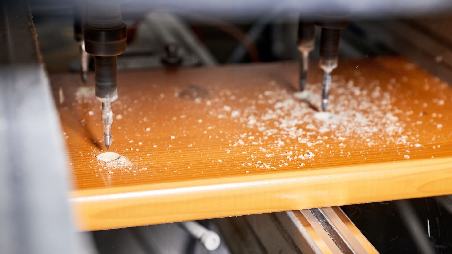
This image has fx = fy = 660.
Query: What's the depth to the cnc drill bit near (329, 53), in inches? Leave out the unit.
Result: 22.0
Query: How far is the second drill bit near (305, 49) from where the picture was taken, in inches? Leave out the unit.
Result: 24.0
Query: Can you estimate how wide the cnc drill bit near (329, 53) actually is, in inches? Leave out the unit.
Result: 0.6
